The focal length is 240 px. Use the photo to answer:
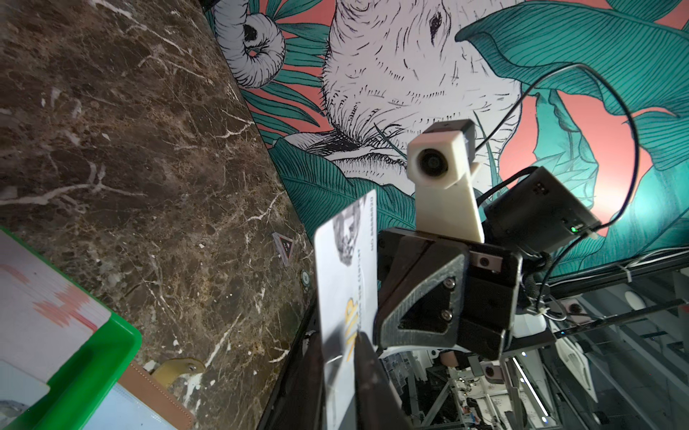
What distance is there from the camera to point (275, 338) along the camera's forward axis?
1.340ft

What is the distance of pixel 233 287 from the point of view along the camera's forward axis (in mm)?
361

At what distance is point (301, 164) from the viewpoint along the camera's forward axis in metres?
0.692

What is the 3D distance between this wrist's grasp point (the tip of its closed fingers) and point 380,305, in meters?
0.048

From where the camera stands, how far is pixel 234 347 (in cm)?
33.0

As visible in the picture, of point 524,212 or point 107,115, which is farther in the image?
point 107,115

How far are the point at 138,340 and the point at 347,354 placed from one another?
0.659 feet

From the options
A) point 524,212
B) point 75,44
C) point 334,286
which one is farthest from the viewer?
point 75,44

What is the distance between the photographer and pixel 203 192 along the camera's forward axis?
0.373 m

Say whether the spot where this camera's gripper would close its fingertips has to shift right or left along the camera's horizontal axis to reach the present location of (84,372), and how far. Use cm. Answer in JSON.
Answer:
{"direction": "left", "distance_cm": 19.9}

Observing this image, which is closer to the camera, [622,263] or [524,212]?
[524,212]

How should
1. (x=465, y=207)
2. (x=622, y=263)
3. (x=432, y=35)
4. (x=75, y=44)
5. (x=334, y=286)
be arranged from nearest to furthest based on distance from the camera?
(x=334, y=286), (x=465, y=207), (x=75, y=44), (x=432, y=35), (x=622, y=263)

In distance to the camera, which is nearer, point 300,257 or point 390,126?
point 300,257

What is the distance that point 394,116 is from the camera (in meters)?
0.614

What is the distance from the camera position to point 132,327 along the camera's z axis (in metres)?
0.200

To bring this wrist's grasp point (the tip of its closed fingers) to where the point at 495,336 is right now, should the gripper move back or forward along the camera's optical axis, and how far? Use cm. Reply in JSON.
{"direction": "forward", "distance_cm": 6.4}

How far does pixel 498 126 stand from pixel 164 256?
67.9 centimetres

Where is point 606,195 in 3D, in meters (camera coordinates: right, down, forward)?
(0.629, -0.026, 0.562)

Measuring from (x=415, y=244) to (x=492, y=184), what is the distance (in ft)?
1.805

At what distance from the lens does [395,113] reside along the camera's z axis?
24.11 inches

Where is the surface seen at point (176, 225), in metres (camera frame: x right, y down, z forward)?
(-0.207, 0.022, 0.313)

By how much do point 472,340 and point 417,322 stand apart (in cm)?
4.0

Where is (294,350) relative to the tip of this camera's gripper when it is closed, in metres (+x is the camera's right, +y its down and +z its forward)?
(-0.077, 0.190, 0.342)

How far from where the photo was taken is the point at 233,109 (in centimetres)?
53.1

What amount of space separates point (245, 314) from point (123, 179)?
23.0 centimetres

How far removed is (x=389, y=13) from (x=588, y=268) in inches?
30.37

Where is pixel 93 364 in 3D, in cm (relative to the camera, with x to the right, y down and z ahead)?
(-19.4, 11.8, 19.3)
